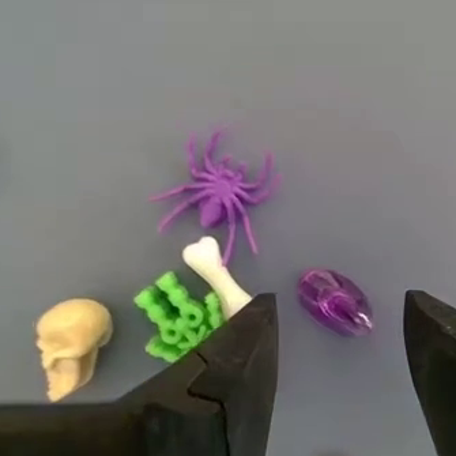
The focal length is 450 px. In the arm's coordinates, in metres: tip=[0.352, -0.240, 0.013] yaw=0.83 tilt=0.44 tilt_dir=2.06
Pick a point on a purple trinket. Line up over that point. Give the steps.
Purple trinket: pixel (334, 300)
Spot straight below the gripper: (322, 313)
Gap right in the picture ≈ 0.003 m
Gap up in the picture ≈ 0.004 m
Picture right, in the arm's axes = (cos(yaw), sin(yaw)) = (cos(0.83), sin(0.83)) = (0.675, 0.738)
Picture up, in the arm's axes = (-sin(yaw), cos(yaw)) = (-0.738, 0.675)
Move = gap right * picture right + gap up * picture up = 0.003 * (0.675, 0.738) + 0.004 * (-0.738, 0.675) = (-0.001, 0.005) m
Goal = tip + move = (0.352, -0.240) + (-0.001, 0.005) = (0.351, -0.235) m
Distance to move = sqrt((-0.001)^2 + 0.005^2) = 0.005 m
Lined up before moving (within 0.02 m)? 0.005 < 0.02, so yes
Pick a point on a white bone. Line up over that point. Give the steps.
White bone: pixel (217, 270)
Spot straight below the gripper: (322, 313)
Gap right in the picture ≈ -0.029 m
Gap up in the picture ≈ 0.013 m
Picture right, in the arm's axes = (cos(yaw), sin(yaw)) = (cos(0.83), sin(0.83)) = (0.675, 0.738)
Picture up, in the arm's axes = (-sin(yaw), cos(yaw)) = (-0.738, 0.675)
Move = gap right * picture right + gap up * picture up = -0.029 * (0.675, 0.738) + 0.013 * (-0.738, 0.675) = (-0.029, -0.013) m
Goal = tip + move = (0.352, -0.240) + (-0.029, -0.013) = (0.323, -0.253) m
Distance to move = sqrt((-0.029)^2 + (-0.013)^2) = 0.032 m
Lined up before moving (within 0.02 m)? 0.032 >= 0.02, so no
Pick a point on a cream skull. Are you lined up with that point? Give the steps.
Cream skull: pixel (74, 340)
Spot straight below the gripper: (322, 313)
Gap right in the picture ≈ -0.062 m
Gap up in the picture ≈ -0.004 m
Picture right, in the arm's axes = (cos(yaw), sin(yaw)) = (cos(0.83), sin(0.83)) = (0.675, 0.738)
Picture up, in the arm's axes = (-sin(yaw), cos(yaw)) = (-0.738, 0.675)
Move = gap right * picture right + gap up * picture up = -0.062 * (0.675, 0.738) + (-0.004) * (-0.738, 0.675) = (-0.039, -0.048) m
Goal = tip + move = (0.352, -0.240) + (-0.039, -0.048) = (0.313, -0.288) m
Distance to move = sqrt((-0.039)^2 + (-0.048)^2) = 0.062 m
Lined up (within 0.02 m)? 0.062 >= 0.02, so no
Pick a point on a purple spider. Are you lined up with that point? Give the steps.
Purple spider: pixel (217, 188)
Spot straight below the gripper: (322, 313)
Gap right in the picture ≈ -0.030 m
Gap up in the picture ≈ 0.034 m
Picture right, in the arm's axes = (cos(yaw), sin(yaw)) = (cos(0.83), sin(0.83)) = (0.675, 0.738)
Picture up, in the arm's axes = (-sin(yaw), cos(yaw)) = (-0.738, 0.675)
Move = gap right * picture right + gap up * picture up = -0.030 * (0.675, 0.738) + 0.034 * (-0.738, 0.675) = (-0.045, 0.001) m
Goal = tip + move = (0.352, -0.240) + (-0.045, 0.001) = (0.307, -0.239) m
Distance to move = sqrt((-0.045)^2 + 0.001^2) = 0.045 m
Lined up (within 0.02 m)? 0.045 >= 0.02, so no
